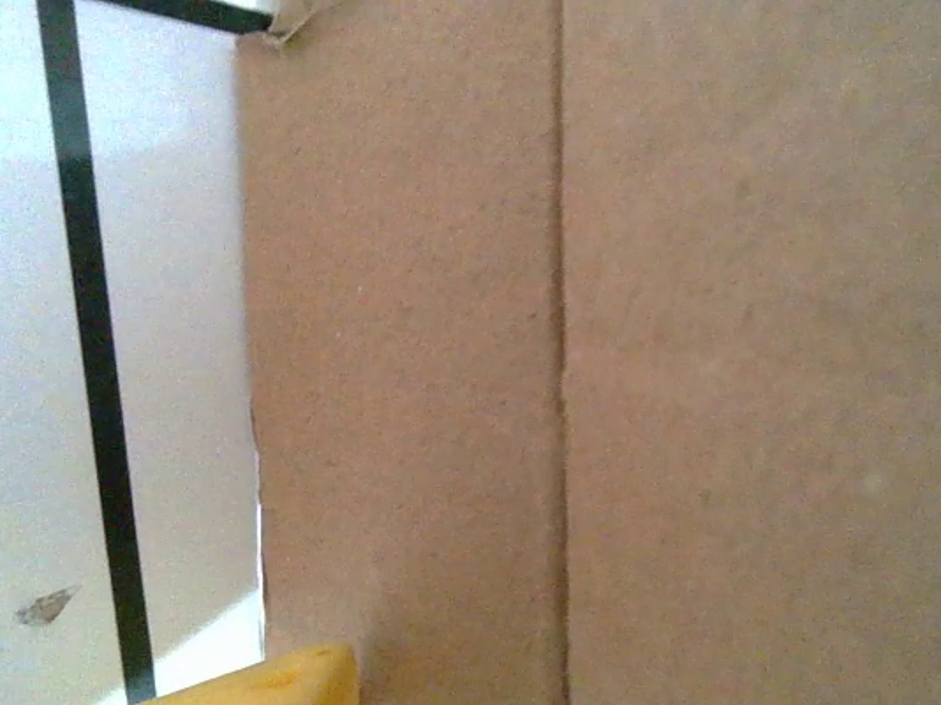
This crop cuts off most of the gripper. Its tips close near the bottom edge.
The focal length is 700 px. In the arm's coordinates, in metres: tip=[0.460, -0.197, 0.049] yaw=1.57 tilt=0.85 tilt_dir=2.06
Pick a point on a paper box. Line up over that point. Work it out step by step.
Paper box: pixel (728, 439)
Going straight down, the gripper lands at: (505, 677)
Gap right in the picture ~ -0.002 m
Gap up in the picture ~ 0.035 m
Picture right, in the arm's axes = (cos(yaw), sin(yaw)) = (cos(1.57), sin(1.57)) = (0.001, 1.000)
Picture up, in the arm's axes = (-sin(yaw), cos(yaw)) = (-1.000, 0.001)
Move = gap right * picture right + gap up * picture up = -0.002 * (0.001, 1.000) + 0.035 * (-1.000, 0.001) = (-0.035, -0.002) m
Target = tip + move = (0.460, -0.197) + (-0.035, -0.002) = (0.425, -0.199) m
Length of the move = sqrt((-0.035)**2 + (-0.002)**2) = 0.035 m
Already lined up (within 0.02 m)? 0.035 >= 0.02, so no
